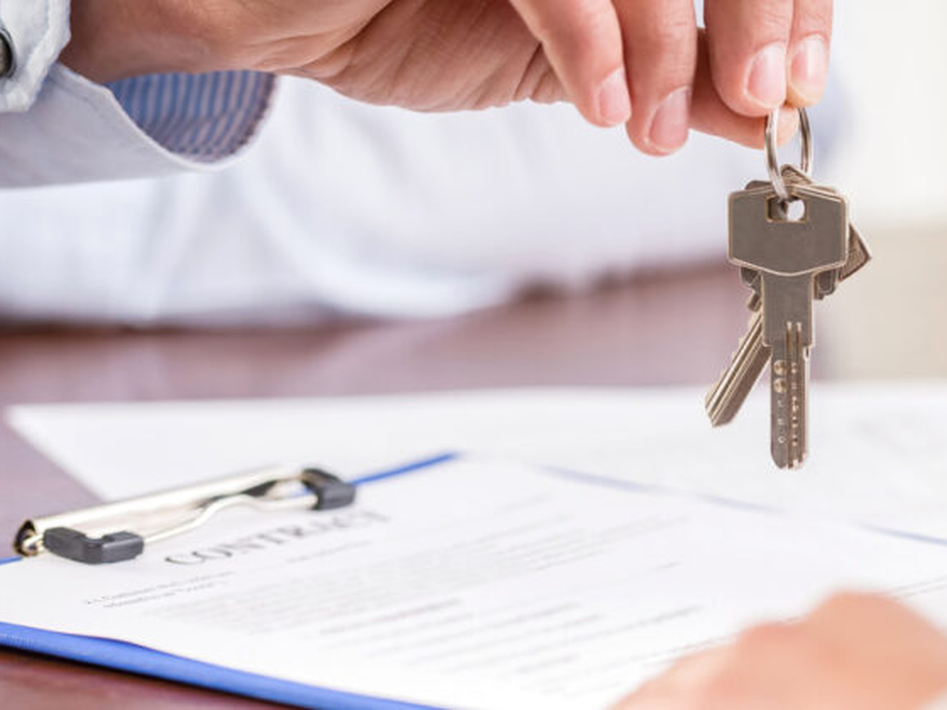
the clipboard metal clip @ column 175, row 514 camera depth: 70.2 cm
